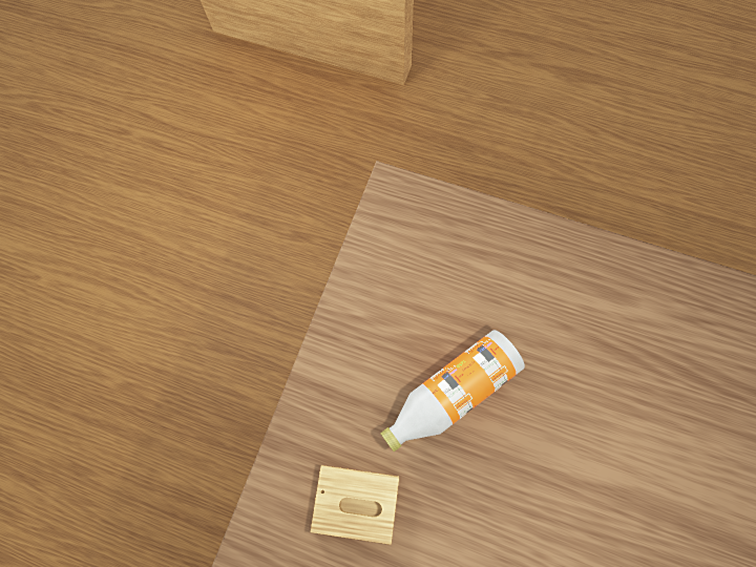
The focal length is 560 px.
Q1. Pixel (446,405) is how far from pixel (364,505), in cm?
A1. 17.7

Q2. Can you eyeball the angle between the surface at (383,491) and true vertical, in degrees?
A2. 90

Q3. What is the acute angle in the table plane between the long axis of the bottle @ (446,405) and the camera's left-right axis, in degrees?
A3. 36

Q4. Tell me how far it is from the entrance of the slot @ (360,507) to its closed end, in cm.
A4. 1.8

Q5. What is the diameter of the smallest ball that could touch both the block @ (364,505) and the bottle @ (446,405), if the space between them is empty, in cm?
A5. 3.2

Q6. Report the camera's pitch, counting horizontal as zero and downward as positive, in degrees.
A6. 72

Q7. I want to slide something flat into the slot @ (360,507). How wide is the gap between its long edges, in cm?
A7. 1.9

